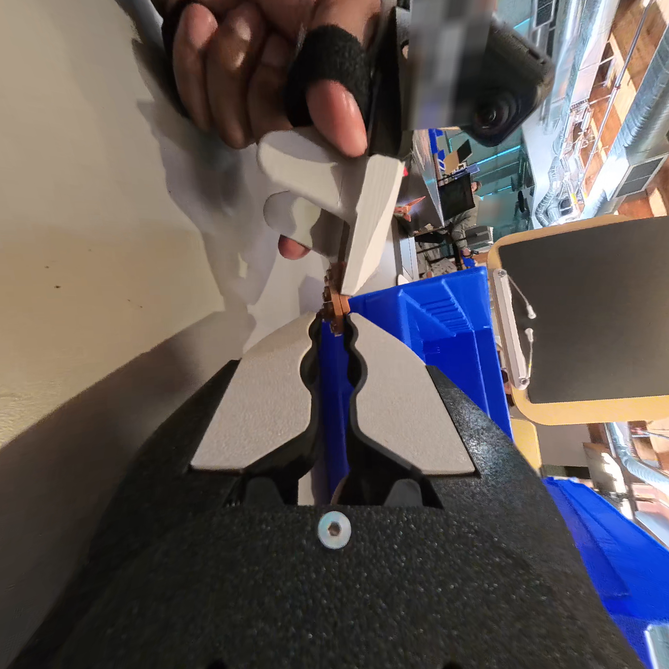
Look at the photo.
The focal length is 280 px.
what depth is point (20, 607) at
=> 7.8 centimetres
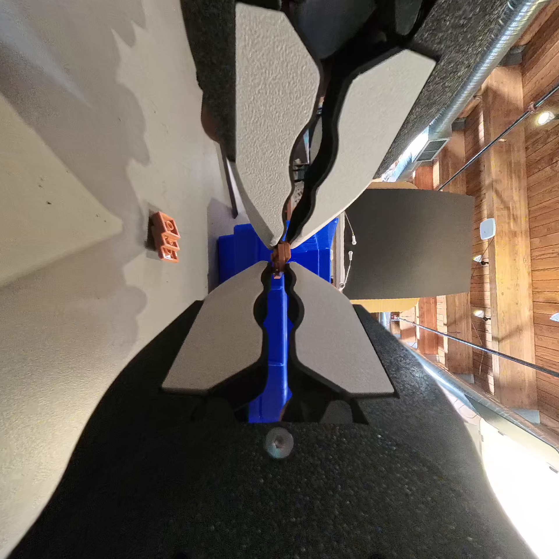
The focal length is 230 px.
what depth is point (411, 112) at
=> 8.6 centimetres
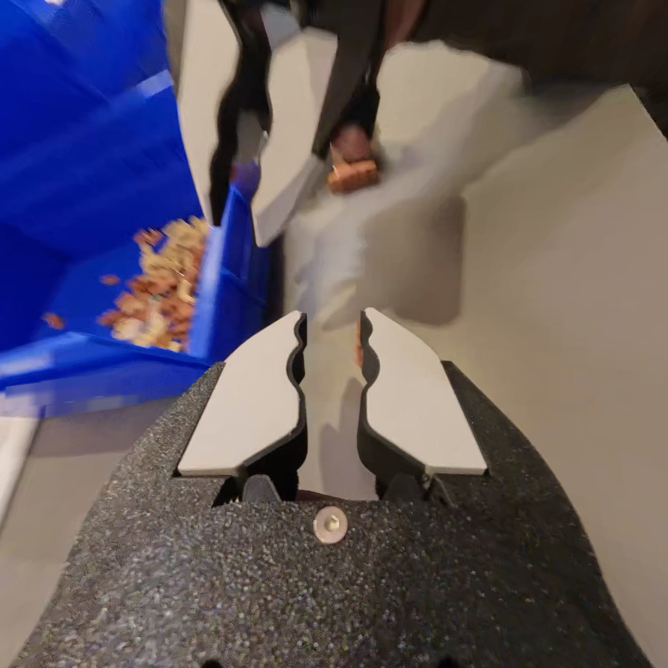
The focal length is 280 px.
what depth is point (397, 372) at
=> 8.9 centimetres
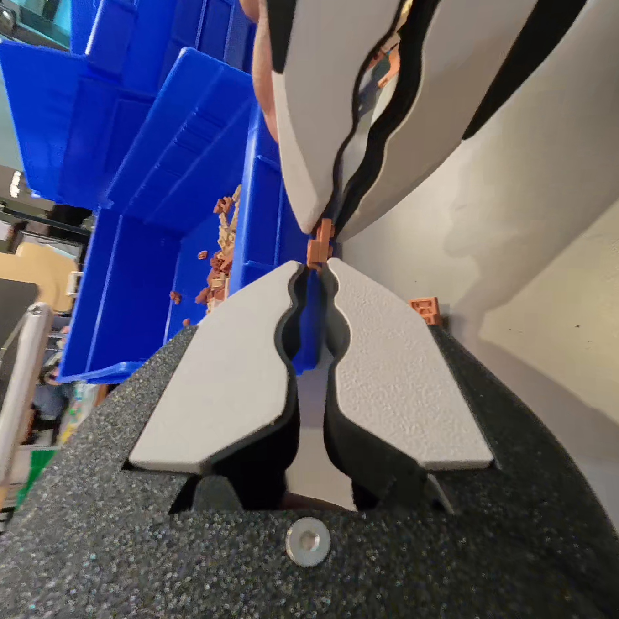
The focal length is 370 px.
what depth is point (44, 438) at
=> 403.3 centimetres
